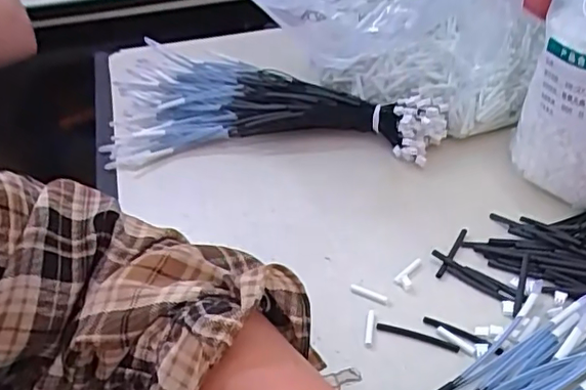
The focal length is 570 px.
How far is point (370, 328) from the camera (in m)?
0.33
